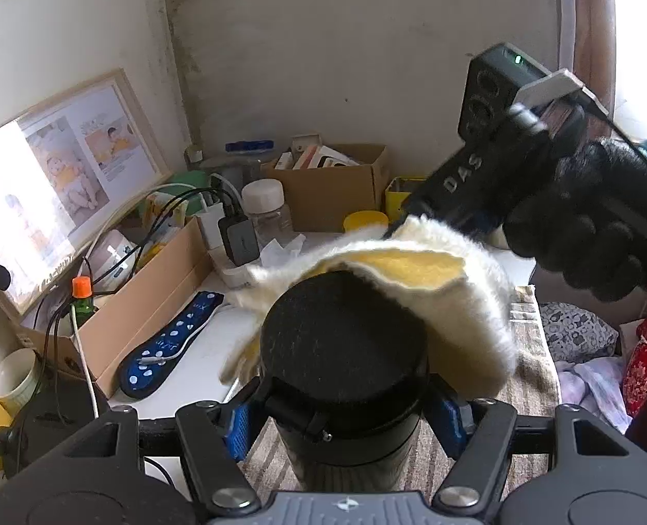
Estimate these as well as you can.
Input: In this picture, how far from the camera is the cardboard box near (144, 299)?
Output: About 44.8 cm.
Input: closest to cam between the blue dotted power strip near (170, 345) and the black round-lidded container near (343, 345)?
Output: The black round-lidded container.
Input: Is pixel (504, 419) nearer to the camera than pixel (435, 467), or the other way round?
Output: Pixel (504, 419).
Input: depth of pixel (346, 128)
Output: About 67.2 cm.
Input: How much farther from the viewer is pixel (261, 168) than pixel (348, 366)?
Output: About 52.8 cm.
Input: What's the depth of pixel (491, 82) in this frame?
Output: About 19.8 cm.
